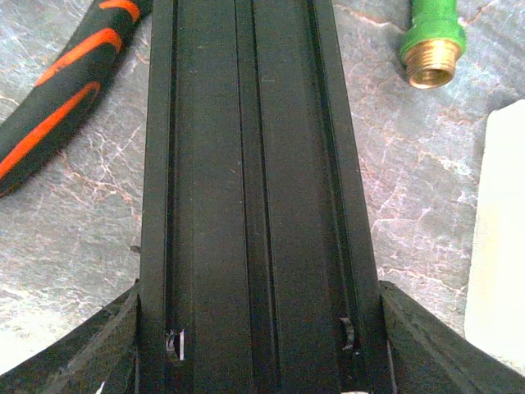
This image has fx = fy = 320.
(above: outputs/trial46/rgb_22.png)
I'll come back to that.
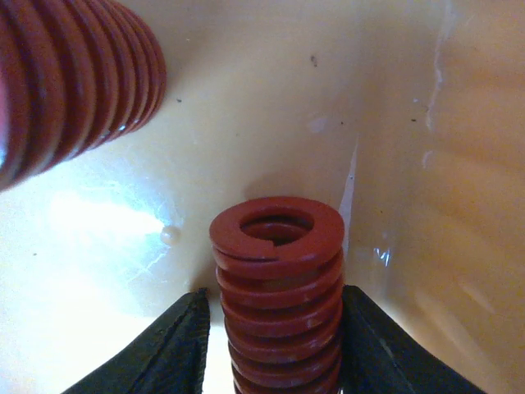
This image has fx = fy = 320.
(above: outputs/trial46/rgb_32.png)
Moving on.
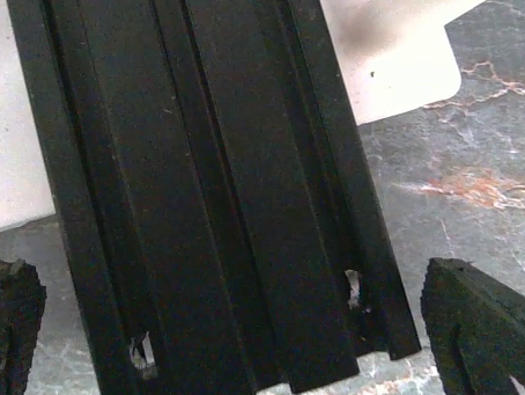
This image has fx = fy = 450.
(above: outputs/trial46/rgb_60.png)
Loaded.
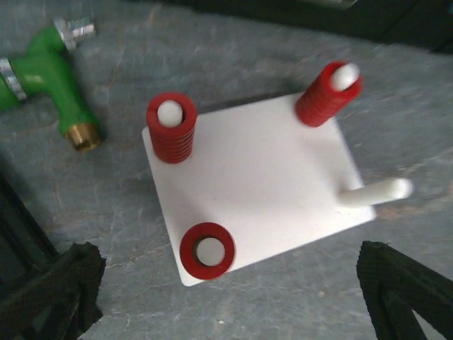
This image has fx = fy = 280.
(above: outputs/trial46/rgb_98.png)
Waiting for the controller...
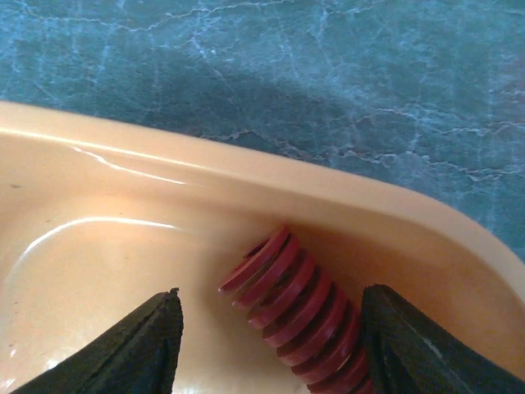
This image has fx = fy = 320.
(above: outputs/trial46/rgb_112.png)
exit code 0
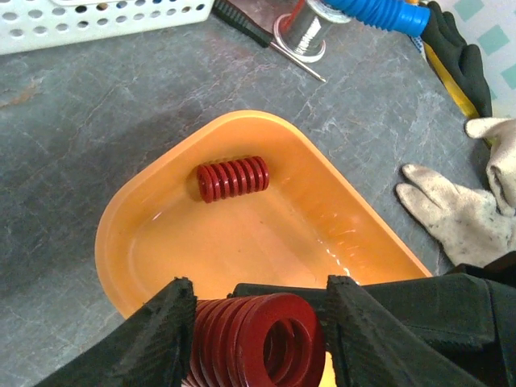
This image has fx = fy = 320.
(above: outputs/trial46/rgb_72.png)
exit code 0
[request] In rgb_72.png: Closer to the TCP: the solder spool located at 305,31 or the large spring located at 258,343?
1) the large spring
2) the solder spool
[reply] 1
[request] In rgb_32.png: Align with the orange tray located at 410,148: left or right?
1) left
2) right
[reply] 2
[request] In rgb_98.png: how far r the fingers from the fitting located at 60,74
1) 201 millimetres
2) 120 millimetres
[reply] 1
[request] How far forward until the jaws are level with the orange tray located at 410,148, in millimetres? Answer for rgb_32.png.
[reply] 9 millimetres
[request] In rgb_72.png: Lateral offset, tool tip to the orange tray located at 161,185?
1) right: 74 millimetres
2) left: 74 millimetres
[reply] 2
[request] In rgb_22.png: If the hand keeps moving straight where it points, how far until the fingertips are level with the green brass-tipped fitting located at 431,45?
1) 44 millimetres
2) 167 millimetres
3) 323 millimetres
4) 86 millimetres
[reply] 4
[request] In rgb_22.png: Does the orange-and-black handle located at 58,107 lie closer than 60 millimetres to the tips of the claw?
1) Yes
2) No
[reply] 2
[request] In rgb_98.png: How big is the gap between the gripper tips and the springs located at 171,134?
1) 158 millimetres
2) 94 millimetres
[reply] 2
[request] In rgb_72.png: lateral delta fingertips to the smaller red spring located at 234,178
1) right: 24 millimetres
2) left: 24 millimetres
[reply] 2
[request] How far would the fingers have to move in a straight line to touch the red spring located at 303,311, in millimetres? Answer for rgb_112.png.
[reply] 16 millimetres
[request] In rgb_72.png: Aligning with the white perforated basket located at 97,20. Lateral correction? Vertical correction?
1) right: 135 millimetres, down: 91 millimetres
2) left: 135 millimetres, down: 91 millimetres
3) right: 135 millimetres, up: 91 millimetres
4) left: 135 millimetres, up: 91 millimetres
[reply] 4
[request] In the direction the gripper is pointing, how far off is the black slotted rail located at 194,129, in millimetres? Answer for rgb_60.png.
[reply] 7 millimetres
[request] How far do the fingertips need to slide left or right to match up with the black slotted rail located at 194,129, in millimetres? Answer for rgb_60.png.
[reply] Left: 9 millimetres
